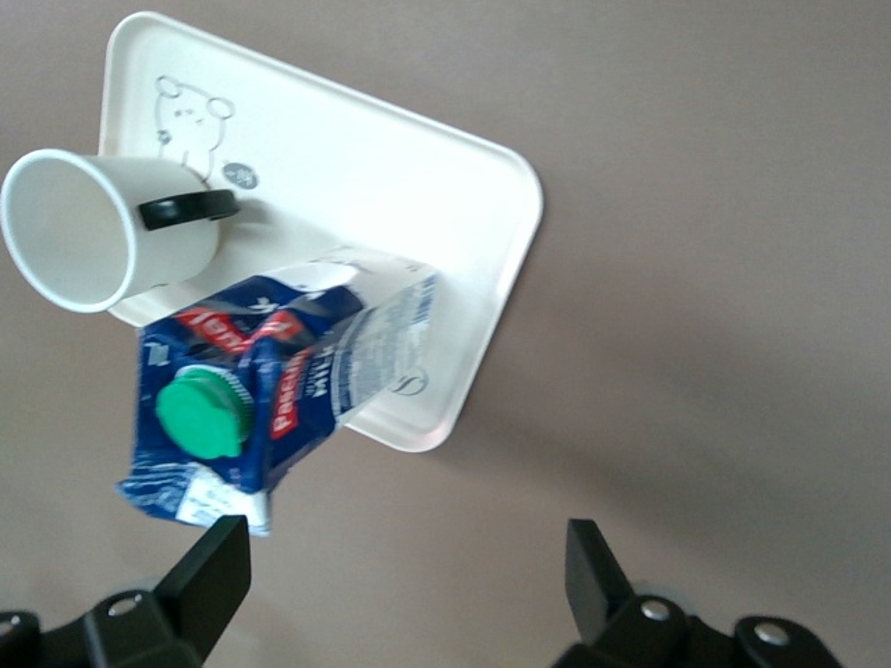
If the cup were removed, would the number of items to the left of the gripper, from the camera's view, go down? yes
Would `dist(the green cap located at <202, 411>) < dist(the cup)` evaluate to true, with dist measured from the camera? yes
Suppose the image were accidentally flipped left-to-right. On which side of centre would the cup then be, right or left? right
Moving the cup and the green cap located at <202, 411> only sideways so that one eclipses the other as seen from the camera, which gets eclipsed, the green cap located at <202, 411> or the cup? the cup
